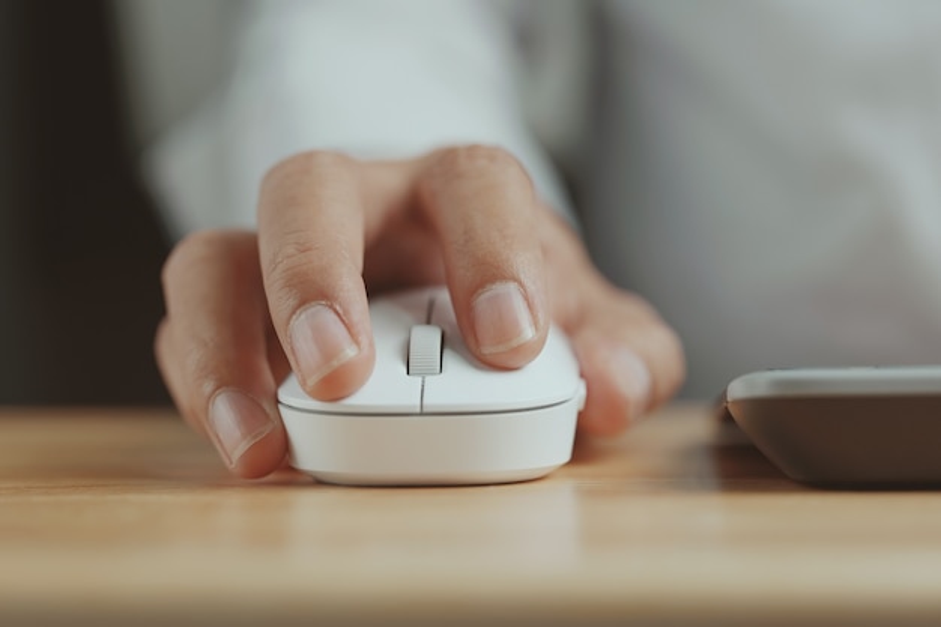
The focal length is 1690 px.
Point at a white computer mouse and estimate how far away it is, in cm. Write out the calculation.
Location: (438, 408)
Edges: (281, 417), (582, 399)
Apparent span = √((582 − 281)² + (417 − 399)²) = 302 px
Actual span ≈ 6.1 cm
Distance from the camera = focal length × actual span / apparent span = 1690 × 6.1 / 302 = 34.1 cm
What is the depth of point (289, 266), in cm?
35.7
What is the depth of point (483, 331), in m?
0.351
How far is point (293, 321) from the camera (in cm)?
34.7
